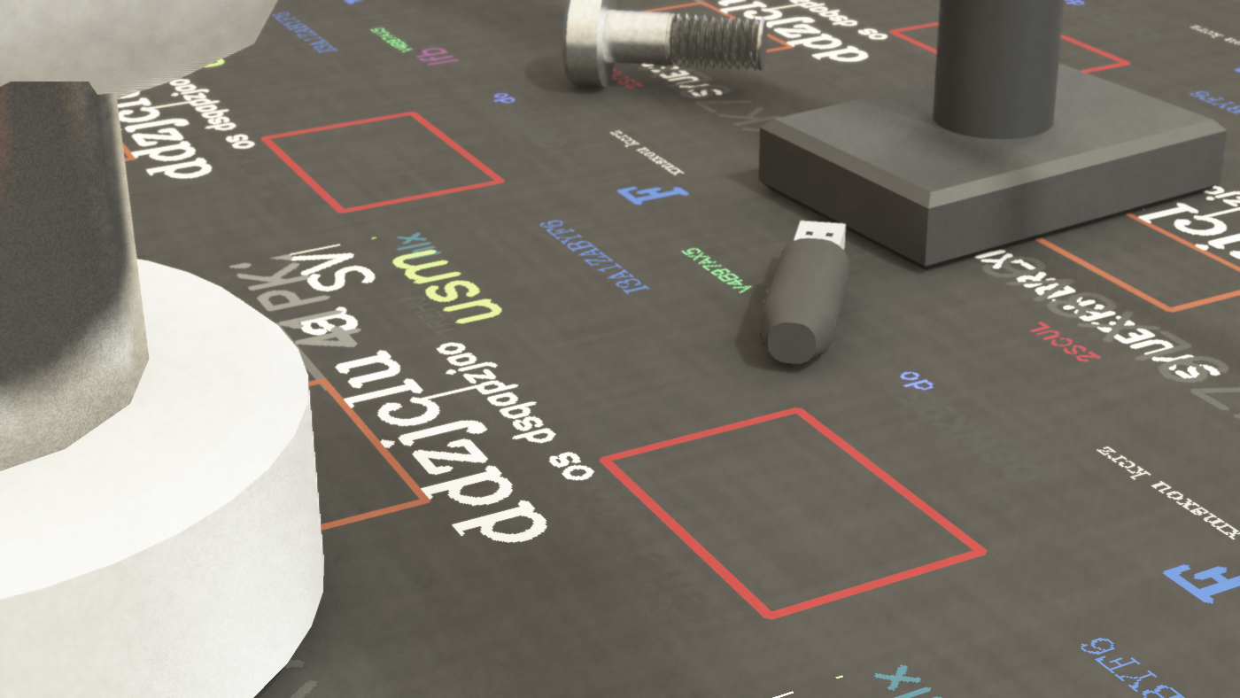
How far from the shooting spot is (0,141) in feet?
0.69

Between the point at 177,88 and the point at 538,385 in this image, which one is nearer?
the point at 538,385

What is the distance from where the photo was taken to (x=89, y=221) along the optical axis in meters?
0.23

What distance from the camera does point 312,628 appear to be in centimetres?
25.7

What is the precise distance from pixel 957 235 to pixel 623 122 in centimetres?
10.0

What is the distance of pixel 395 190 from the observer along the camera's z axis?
1.303ft

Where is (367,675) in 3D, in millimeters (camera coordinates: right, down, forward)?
(-31, 40, 248)

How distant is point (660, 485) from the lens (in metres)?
0.29

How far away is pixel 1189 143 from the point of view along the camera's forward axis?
38.1 centimetres

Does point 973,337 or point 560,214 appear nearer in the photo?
point 973,337

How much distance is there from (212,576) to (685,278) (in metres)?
0.15

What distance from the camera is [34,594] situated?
0.21m

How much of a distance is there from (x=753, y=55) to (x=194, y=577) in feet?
0.81

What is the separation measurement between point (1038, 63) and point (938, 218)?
41mm

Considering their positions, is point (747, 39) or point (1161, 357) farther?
point (747, 39)

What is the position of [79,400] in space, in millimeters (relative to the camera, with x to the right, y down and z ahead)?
(-62, 6, 229)

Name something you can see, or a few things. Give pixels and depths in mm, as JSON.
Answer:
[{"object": "bolt", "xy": [654, 41], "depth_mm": 443}]

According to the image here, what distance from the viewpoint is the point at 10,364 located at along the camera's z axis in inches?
8.66
